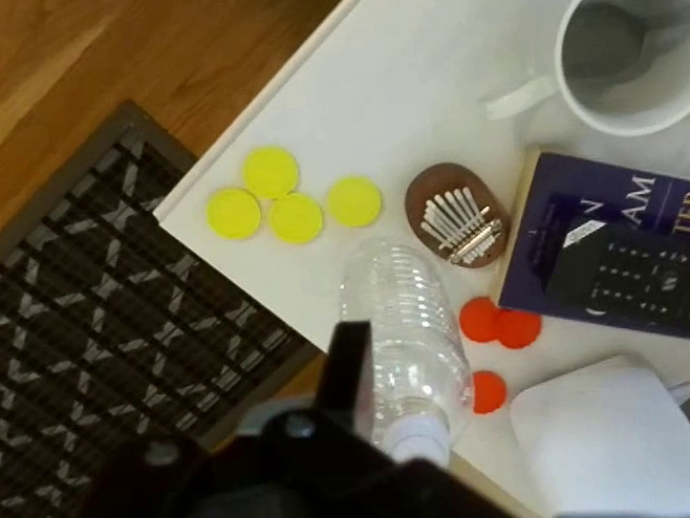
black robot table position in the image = not in this picture
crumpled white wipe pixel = not in view
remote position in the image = (680, 286)
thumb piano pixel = (454, 213)
